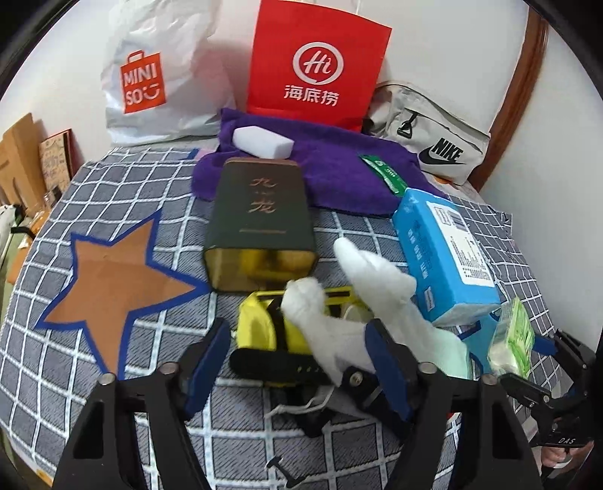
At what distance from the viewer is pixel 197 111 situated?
11.38 inches

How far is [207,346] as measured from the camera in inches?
3.39

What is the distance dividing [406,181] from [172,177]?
1.221 feet

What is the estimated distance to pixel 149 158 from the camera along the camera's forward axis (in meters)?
0.28

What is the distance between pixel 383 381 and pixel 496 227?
547mm

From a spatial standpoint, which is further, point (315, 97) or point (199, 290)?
point (315, 97)

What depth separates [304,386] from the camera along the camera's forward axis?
5.42 inches

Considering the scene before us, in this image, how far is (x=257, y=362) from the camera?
0.13 metres

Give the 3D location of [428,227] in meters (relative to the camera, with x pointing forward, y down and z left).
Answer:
(0.211, -0.036, -0.135)

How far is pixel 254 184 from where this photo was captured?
0.18m

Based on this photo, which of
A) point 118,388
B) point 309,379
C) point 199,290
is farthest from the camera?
point 199,290

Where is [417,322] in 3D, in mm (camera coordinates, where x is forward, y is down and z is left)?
(176, 52, -103)

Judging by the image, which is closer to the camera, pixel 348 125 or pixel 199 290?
pixel 199 290

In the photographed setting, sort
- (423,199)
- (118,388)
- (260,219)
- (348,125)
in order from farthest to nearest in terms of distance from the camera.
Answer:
(348,125), (423,199), (260,219), (118,388)

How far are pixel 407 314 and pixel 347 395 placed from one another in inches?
3.26

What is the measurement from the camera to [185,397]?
62 mm

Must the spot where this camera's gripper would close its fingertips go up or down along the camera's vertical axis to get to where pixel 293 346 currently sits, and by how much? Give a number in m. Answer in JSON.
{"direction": "down", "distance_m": 0.025}

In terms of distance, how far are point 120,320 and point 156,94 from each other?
1.025 ft

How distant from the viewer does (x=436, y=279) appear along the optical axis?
19.0cm

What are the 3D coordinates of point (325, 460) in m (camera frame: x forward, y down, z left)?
(0.120, 0.142, -0.020)

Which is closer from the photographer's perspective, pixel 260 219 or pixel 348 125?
pixel 260 219

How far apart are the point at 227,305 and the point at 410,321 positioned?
0.502 feet

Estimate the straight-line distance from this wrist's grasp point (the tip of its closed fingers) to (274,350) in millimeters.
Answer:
23

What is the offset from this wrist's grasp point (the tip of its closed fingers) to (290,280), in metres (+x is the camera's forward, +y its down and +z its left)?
(0.034, -0.021, 0.005)

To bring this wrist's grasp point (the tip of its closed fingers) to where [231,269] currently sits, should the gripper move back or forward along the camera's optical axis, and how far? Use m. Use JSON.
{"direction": "forward", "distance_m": 0.030}

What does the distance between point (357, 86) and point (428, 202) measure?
10.28 inches

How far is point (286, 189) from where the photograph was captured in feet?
0.61
